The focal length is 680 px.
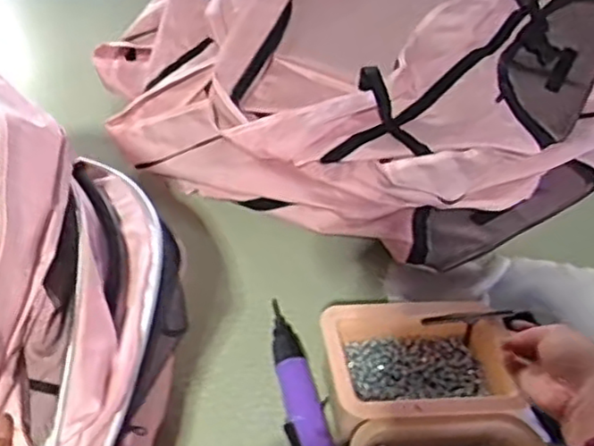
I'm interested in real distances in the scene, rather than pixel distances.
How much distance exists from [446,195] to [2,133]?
595mm

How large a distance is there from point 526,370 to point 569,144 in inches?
15.14

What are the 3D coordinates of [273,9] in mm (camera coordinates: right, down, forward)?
(-37, -318, 1026)

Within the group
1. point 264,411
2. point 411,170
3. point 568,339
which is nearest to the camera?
point 568,339

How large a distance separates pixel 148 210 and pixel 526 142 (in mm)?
560

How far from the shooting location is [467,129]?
0.94m

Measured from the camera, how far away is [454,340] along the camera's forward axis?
83.2 centimetres

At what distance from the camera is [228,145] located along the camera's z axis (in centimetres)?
93.6

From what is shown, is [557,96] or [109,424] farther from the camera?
[557,96]

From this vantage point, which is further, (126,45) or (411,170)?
(126,45)

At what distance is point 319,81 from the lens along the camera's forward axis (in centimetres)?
99.9

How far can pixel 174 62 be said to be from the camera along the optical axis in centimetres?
103.5

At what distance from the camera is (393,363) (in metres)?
0.82

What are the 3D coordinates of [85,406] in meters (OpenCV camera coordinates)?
(-0.145, 0.126, 0.454)

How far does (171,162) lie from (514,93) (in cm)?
47.9

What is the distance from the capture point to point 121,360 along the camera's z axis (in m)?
0.49

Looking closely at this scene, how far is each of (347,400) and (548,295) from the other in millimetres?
396

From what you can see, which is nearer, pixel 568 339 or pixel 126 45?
pixel 568 339

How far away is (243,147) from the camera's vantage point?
0.93 meters

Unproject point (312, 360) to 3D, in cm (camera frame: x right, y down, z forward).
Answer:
(1.7, 17.1, 86.0)

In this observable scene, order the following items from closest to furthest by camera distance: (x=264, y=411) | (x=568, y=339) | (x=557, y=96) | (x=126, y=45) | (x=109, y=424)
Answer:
(x=109, y=424) → (x=568, y=339) → (x=264, y=411) → (x=557, y=96) → (x=126, y=45)

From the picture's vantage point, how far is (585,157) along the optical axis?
3.282 feet

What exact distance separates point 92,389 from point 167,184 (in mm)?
554
